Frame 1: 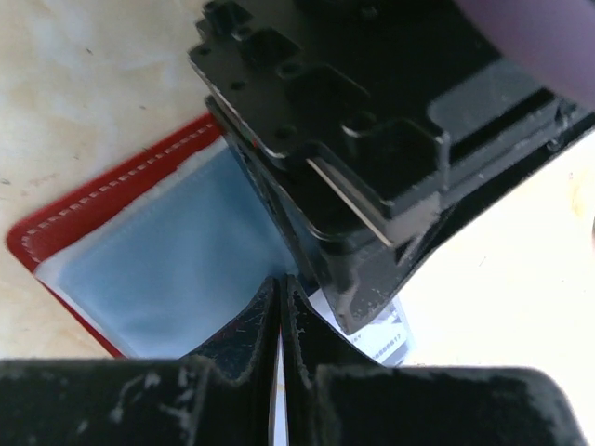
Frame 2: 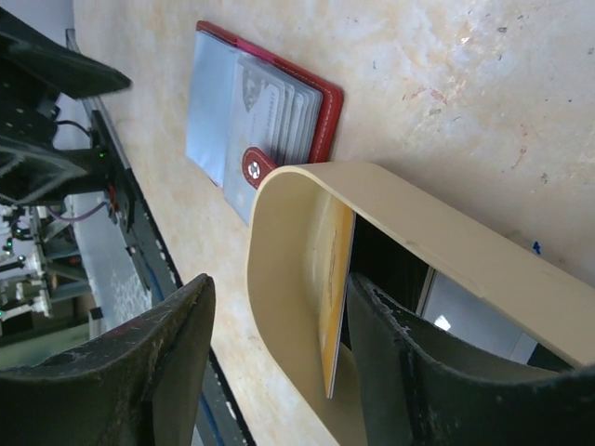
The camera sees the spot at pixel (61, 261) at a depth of 335.4 centimetres.
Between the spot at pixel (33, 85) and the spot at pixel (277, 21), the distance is 17.1 centimetres.
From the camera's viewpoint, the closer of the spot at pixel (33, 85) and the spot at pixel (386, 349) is the spot at pixel (386, 349).
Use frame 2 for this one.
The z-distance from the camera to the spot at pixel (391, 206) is 13.1 centimetres.
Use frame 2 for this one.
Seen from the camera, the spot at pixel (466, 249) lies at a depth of 11.3 centimetres.
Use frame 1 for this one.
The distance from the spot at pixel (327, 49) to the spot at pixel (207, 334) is 10.4 centimetres.
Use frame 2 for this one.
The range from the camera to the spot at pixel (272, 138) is 20.7 centimetres.
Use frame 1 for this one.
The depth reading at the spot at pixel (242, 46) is 7.9 centimetres.
